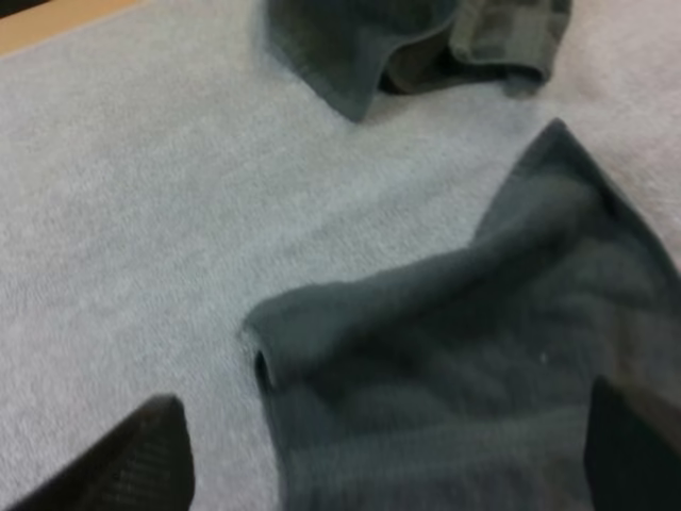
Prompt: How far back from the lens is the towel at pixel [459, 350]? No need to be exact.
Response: about 38 centimeters

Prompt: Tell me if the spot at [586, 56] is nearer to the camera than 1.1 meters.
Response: yes

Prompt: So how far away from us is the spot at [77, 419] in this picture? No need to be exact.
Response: about 35 centimeters

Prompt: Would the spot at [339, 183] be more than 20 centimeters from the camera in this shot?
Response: yes

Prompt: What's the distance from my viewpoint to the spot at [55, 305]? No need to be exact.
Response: about 39 centimeters

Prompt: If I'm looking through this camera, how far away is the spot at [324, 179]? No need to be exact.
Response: about 45 centimeters

